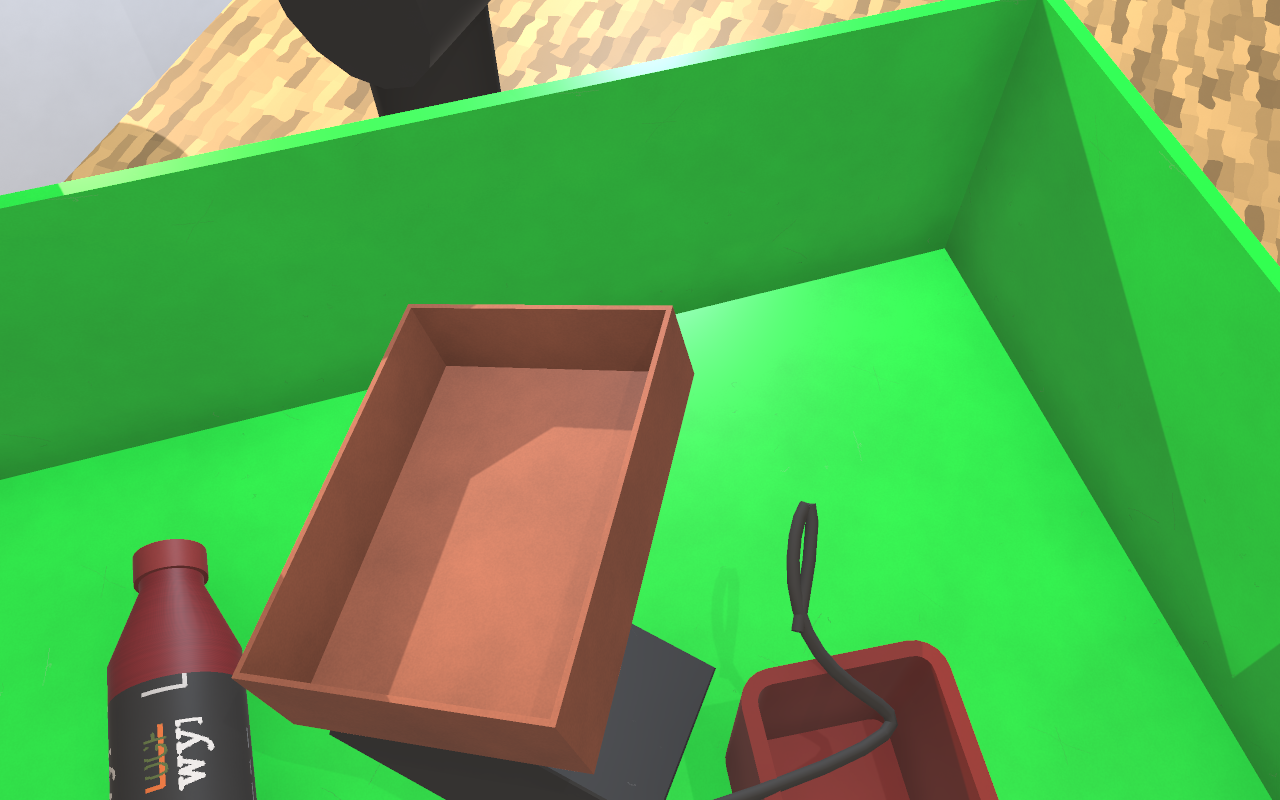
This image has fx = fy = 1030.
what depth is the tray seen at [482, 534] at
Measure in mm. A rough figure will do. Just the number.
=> 376
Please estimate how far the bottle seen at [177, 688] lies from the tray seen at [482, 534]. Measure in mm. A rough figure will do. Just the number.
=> 140
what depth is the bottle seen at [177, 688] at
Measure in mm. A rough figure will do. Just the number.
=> 400
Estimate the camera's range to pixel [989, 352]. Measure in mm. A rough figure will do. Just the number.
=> 543
